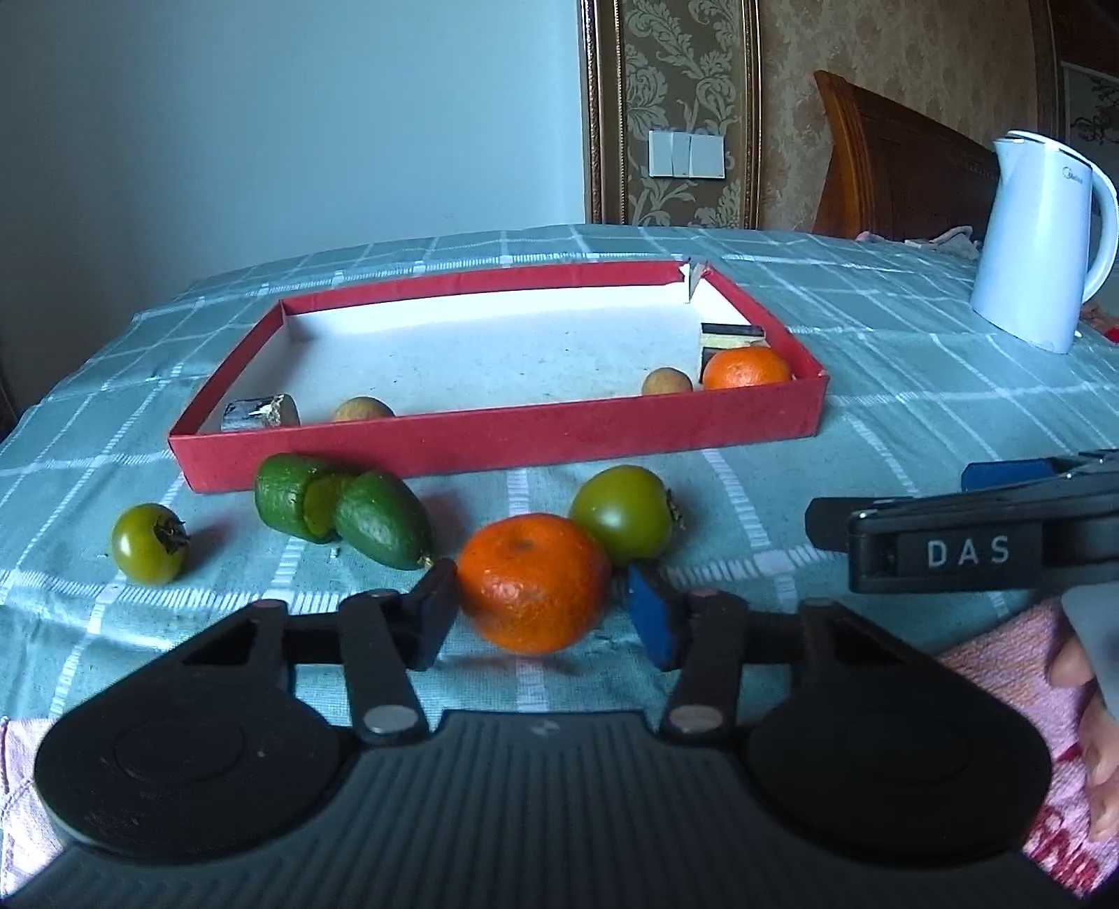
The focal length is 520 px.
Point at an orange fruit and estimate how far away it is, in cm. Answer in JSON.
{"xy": [533, 575], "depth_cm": 13.7}
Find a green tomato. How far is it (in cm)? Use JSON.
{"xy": [149, 535], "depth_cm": 15.4}
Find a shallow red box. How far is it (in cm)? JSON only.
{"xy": [623, 424], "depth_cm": 21.4}
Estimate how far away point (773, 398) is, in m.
0.217
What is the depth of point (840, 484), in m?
0.205
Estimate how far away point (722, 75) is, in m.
0.780
